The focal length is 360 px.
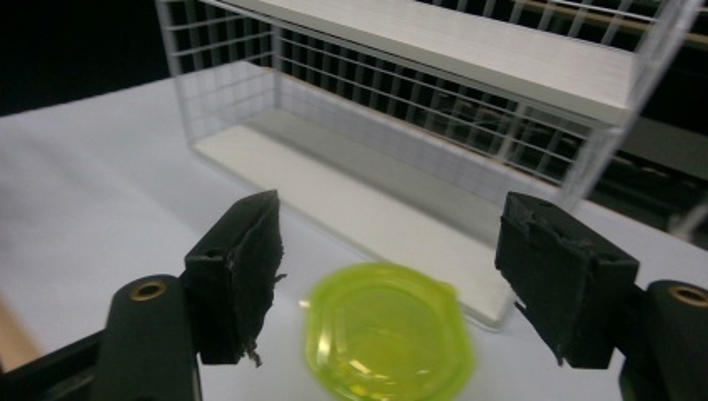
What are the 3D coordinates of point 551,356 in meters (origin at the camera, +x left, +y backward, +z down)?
(-0.160, -0.290, 0.126)

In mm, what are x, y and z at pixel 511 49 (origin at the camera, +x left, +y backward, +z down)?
(-114, -260, -109)

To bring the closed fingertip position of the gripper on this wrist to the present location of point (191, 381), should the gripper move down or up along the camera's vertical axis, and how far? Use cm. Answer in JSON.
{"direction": "down", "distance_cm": 1.8}

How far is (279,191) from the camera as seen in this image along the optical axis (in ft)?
1.311

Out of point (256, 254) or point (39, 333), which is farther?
point (39, 333)

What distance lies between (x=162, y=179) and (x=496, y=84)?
1.194 feet

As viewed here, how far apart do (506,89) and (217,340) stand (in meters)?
0.204

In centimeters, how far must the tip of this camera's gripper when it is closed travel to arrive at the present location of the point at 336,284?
14.8

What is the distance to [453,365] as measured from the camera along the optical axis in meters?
0.214

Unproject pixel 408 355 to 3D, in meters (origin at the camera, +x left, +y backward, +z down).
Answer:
(-0.033, -0.218, 0.093)

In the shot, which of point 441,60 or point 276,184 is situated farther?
point 276,184

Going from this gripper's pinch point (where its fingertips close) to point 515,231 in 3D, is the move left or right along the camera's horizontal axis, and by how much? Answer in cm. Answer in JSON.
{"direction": "right", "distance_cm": 3.1}

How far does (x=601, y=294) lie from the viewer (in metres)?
0.066

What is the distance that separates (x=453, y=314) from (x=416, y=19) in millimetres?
233

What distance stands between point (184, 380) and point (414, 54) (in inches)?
8.92

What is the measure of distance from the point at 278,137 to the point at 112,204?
206 mm

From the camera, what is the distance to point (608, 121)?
19.2 centimetres

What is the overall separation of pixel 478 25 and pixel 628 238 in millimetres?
308

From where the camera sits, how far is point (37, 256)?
0.312m

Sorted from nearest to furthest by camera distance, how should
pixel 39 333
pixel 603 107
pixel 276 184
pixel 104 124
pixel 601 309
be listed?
1. pixel 601 309
2. pixel 603 107
3. pixel 39 333
4. pixel 276 184
5. pixel 104 124

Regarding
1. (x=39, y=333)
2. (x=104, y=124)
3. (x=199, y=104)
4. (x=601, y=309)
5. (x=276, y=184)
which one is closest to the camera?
(x=601, y=309)

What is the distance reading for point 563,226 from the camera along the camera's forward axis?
0.077 m

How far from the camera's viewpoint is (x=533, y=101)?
0.207 meters

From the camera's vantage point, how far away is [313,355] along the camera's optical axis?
0.684 ft

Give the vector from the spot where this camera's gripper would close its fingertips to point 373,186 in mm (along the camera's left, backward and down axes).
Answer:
(-14, -310, -23)

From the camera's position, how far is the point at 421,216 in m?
0.390
